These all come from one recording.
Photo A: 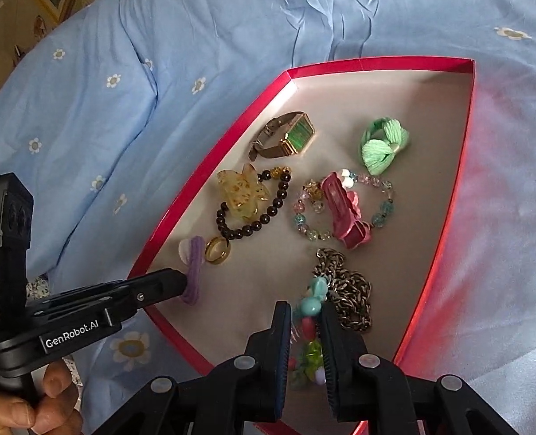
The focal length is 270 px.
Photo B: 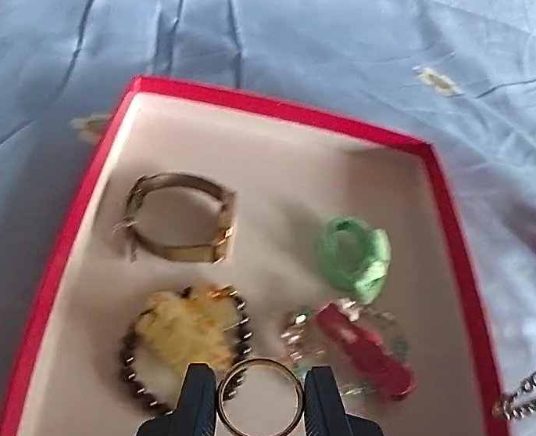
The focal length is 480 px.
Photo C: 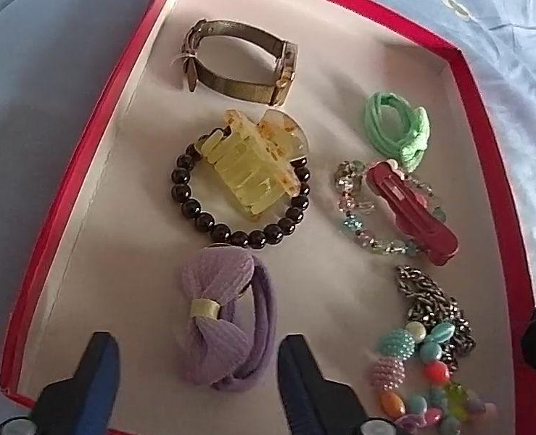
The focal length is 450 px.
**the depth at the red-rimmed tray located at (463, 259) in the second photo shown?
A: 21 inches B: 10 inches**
B

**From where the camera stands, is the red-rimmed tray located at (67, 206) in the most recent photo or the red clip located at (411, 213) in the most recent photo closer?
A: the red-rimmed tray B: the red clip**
A

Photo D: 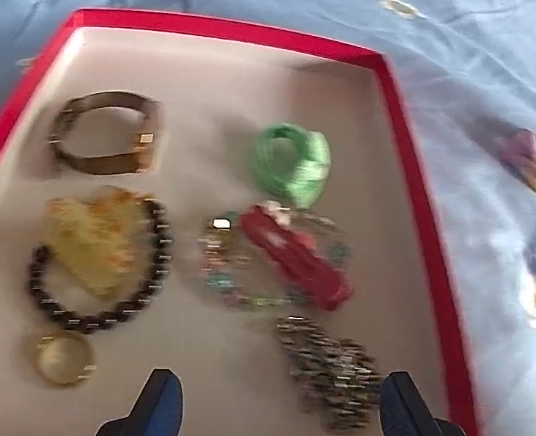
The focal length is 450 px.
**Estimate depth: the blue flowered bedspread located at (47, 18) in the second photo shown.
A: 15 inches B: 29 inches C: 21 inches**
A

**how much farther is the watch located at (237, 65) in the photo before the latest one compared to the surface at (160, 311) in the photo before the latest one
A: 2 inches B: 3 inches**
B

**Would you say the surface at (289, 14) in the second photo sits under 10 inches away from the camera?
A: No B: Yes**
A

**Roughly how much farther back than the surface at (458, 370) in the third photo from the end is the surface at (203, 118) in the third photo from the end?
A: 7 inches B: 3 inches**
B

